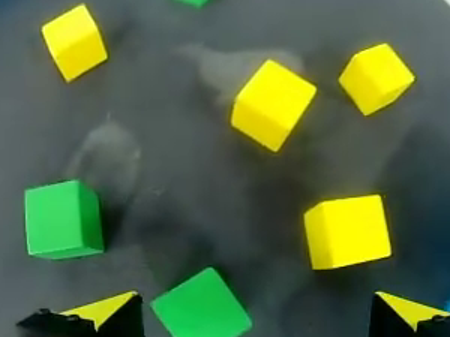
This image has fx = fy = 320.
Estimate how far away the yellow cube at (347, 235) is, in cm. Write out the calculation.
Actual span ~ 3.0 cm
Endpoints: (341, 197), (352, 265)
Apparent span = sqrt((352 - 341)**2 + (265 - 197)**2) = 69 px
Distance = focal length * actual span / apparent span = 320 * 3.0 / 69 = 13.9 cm
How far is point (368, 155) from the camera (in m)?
0.179
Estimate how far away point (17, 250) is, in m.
0.129
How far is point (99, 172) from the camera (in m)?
0.149
